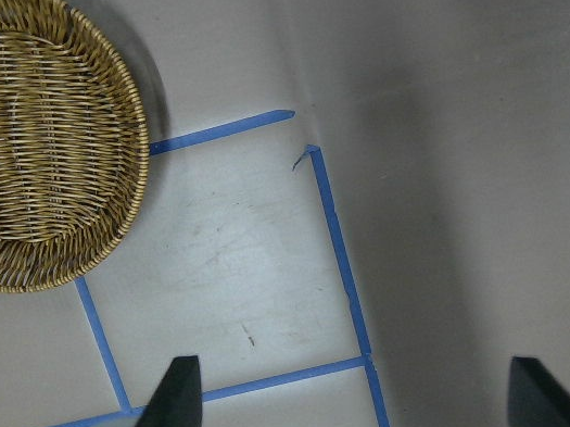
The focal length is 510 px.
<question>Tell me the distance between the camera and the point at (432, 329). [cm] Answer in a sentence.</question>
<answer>The camera sees the point at (432, 329) at a depth of 46 cm.</answer>
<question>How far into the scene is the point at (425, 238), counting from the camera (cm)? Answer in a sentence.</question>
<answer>The point at (425, 238) has a depth from the camera of 44 cm.</answer>
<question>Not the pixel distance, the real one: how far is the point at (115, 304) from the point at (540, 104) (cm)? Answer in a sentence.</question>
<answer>The actual distance between the point at (115, 304) and the point at (540, 104) is close to 41 cm.</answer>
